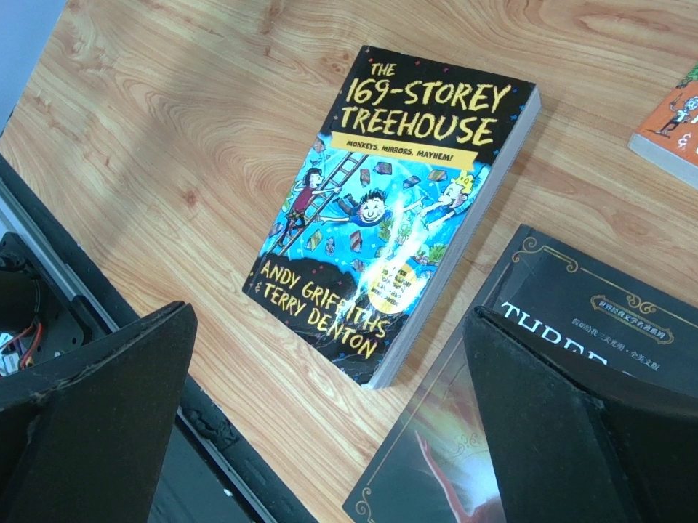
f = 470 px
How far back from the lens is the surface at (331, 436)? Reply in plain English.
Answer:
31.7 cm or so.
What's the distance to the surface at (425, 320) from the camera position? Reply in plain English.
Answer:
Depth: 29.7 cm.
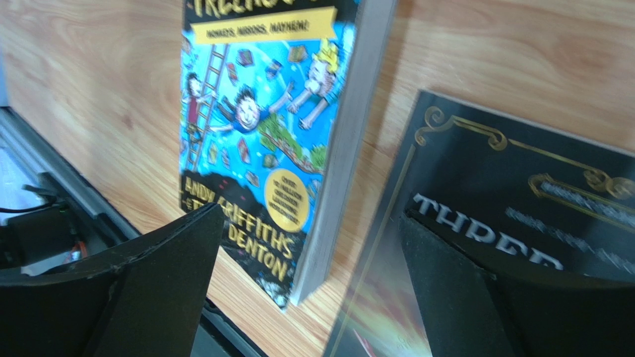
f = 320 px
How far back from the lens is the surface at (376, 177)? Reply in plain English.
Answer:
16.5 cm or so.
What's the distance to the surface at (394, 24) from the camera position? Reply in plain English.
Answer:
Depth: 14.2 cm.
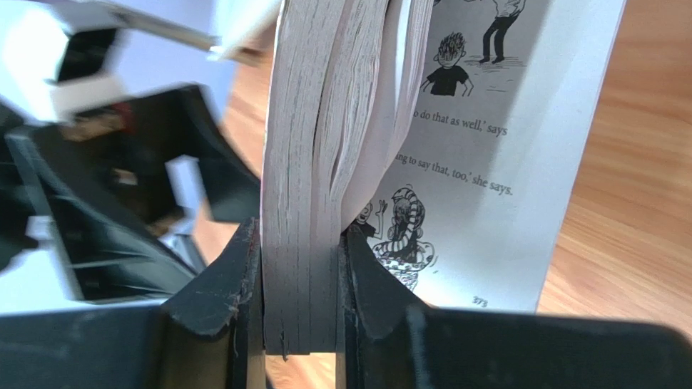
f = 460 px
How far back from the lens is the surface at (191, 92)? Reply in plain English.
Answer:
31.9 cm or so.
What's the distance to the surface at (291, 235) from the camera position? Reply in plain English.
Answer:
Depth: 11.8 cm.
